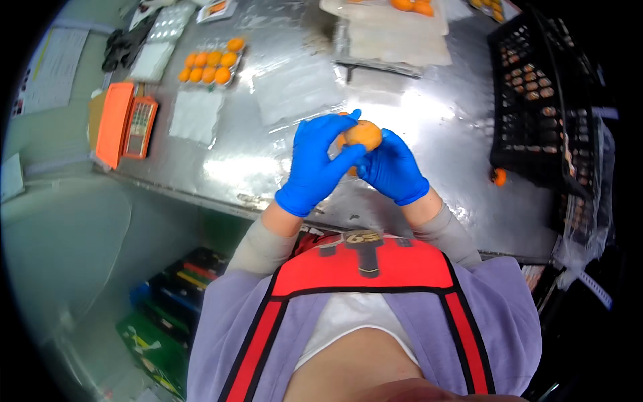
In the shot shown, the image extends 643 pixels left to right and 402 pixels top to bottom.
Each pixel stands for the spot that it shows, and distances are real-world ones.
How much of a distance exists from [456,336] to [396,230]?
15.62 inches

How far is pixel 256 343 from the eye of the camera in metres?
0.165

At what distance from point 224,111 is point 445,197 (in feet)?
2.082

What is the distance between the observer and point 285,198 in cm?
27.3

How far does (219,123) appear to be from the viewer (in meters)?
0.497

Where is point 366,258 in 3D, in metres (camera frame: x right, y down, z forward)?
(0.066, 0.075, 0.243)

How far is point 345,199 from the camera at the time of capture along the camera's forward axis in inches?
20.24

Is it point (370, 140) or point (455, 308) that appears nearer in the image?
point (455, 308)

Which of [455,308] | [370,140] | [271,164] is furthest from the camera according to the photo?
[271,164]

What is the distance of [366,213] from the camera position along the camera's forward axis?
51.3 centimetres

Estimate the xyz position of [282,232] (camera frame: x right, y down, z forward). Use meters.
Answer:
(-0.044, 0.049, 0.292)

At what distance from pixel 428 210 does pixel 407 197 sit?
4.4 centimetres

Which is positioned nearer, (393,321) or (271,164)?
(393,321)

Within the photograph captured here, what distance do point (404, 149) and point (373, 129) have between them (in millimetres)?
59

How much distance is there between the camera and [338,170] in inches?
10.55

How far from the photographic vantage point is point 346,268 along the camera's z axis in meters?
0.233

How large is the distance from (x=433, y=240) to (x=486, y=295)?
165mm

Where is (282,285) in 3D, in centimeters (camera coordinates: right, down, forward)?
(-3.6, 10.4, 22.9)

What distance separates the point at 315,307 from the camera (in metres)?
0.195

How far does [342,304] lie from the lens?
7.83 inches

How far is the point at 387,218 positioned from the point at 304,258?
1.060 feet

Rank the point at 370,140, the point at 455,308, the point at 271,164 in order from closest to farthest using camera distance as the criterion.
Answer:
the point at 455,308, the point at 370,140, the point at 271,164
